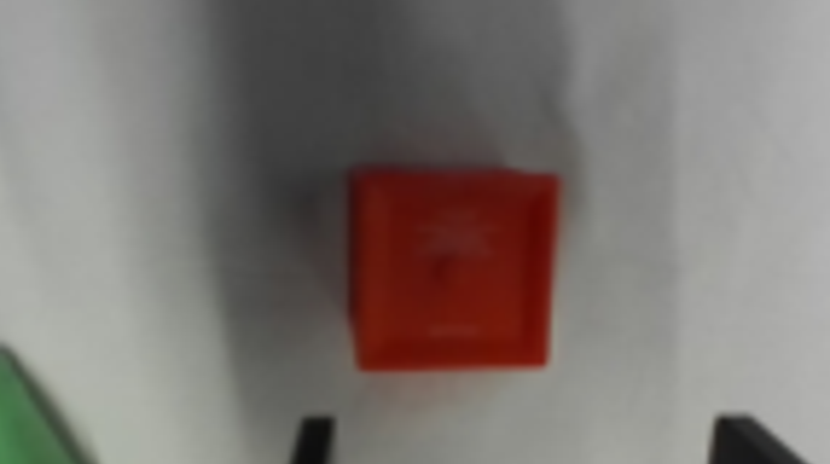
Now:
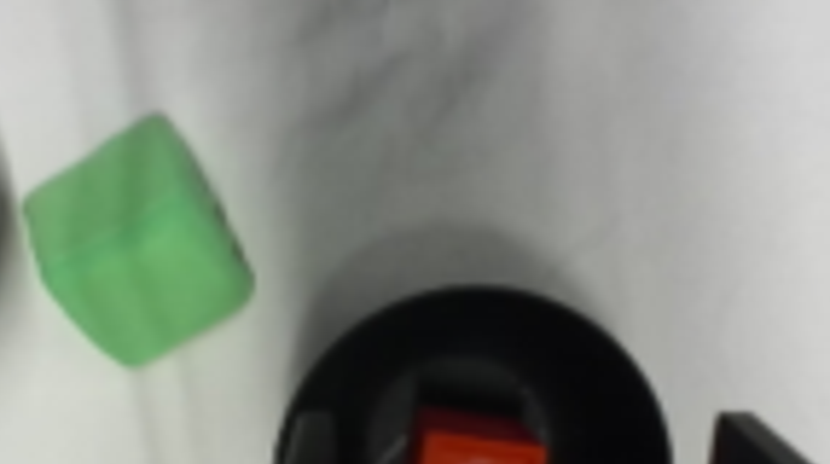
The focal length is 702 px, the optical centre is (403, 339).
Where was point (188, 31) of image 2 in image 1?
[30, 229]
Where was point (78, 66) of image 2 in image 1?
out of view
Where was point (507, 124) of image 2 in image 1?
hidden
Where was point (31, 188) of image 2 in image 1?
out of view
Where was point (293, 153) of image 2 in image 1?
[196, 397]
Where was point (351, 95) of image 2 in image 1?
[279, 319]
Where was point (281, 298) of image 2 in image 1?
out of view
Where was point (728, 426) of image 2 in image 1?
on the gripper
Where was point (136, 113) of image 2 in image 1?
out of view
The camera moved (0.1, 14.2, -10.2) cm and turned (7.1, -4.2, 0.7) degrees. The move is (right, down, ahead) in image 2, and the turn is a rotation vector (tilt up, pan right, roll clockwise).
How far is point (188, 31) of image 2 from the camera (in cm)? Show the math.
In image 1: (30, 229)
Lens distortion: small
Corrected for the turn = (30, 229) rotated by (-7.1, 4.2, -0.7) degrees = (97, 323)
Parallax in y = 323 − 31 = 292 px
Pixels from centre = 323 − 339 = -16 px
Depth = (focal length × move down − pixels from centre × move ahead) ÷ parallax = (702 × 14.2 − (-16) × (-10.2)) ÷ 292 = (9968.4 − 163.2) ÷ 292 = 9805.2 ÷ 292 = 33.6 cm
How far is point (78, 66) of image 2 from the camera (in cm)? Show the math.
In image 1: out of view, so can't triangulate
Depth by eye ≈ 33.7 cm
